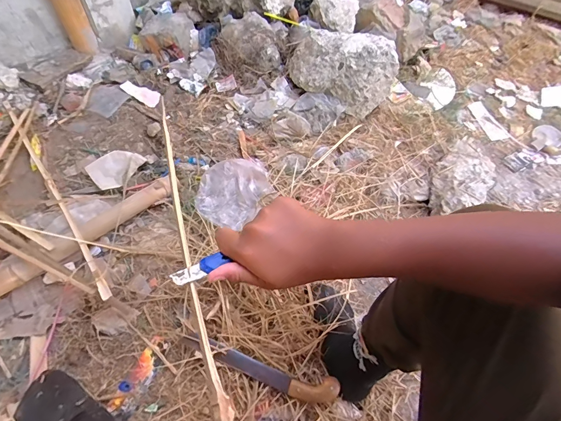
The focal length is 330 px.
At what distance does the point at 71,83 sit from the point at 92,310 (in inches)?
30.99

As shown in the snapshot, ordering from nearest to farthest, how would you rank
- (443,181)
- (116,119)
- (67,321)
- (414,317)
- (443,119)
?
(414,317) → (67,321) → (443,181) → (116,119) → (443,119)

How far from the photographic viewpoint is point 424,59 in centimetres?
125.5

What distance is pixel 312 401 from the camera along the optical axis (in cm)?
60.7

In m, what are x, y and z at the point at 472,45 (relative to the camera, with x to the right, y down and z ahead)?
(0.807, -0.693, 1.369)

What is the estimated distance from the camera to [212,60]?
119.2 centimetres

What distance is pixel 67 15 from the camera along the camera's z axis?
1.080 m

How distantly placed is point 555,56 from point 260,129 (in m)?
1.245

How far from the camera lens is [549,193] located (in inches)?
39.41

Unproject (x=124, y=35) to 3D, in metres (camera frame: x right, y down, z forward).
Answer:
(-0.595, -0.663, 1.236)

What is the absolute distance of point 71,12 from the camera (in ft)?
3.524

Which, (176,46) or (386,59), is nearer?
(386,59)

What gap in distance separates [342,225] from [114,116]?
0.981 metres

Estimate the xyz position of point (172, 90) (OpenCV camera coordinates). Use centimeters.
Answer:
(-37.7, -41.8, 113.5)

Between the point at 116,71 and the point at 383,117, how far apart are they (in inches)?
37.56

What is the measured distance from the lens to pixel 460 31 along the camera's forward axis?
138.2 centimetres

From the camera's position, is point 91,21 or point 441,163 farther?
point 91,21

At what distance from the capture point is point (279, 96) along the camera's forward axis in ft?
3.677

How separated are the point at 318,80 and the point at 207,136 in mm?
405

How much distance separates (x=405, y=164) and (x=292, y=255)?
773 mm

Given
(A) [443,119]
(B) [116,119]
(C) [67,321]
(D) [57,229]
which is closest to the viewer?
(C) [67,321]

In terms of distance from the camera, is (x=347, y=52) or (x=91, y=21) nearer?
(x=347, y=52)

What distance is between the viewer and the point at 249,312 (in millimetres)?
707
